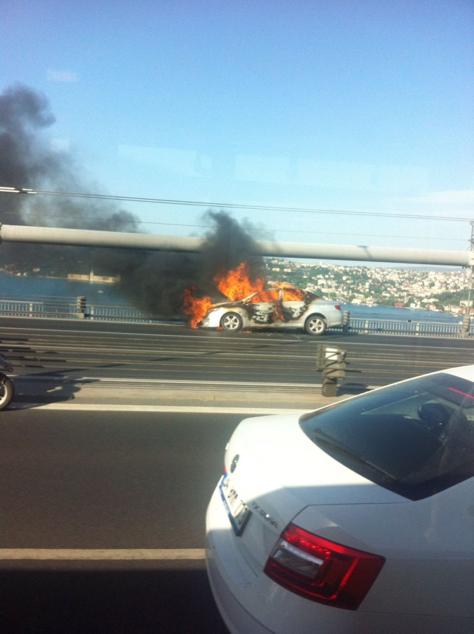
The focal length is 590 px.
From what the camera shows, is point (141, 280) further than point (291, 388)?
Yes

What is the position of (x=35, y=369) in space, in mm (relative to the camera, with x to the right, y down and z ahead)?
(-4112, 1073, 11977)

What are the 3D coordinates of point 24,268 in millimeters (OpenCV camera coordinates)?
(-7538, -1731, 20828)

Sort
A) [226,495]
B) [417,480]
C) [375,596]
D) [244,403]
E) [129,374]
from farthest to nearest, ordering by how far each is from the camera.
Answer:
[129,374] → [244,403] → [226,495] → [417,480] → [375,596]

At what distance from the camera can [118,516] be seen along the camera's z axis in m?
4.65

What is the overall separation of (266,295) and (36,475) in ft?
51.3

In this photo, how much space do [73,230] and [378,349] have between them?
12995 millimetres

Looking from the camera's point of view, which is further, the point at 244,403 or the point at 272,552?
the point at 244,403

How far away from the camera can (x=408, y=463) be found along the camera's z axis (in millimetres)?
2711

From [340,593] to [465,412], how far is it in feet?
4.29

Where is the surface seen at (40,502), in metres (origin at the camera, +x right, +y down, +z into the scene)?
(-1.64, 1.54, 4.88)

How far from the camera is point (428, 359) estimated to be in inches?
600

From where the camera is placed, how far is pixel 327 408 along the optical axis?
379cm

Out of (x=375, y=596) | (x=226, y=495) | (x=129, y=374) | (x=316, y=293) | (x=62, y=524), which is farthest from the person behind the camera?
(x=316, y=293)

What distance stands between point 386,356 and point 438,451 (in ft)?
44.4

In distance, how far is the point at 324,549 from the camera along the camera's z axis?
2.22 meters

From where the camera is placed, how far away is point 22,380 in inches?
407

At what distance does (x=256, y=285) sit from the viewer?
23344 mm

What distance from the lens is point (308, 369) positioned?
44.1 ft

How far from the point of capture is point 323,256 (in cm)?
1928

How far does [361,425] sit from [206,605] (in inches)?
53.6

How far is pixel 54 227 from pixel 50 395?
16358mm

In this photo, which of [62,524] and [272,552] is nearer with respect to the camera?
[272,552]
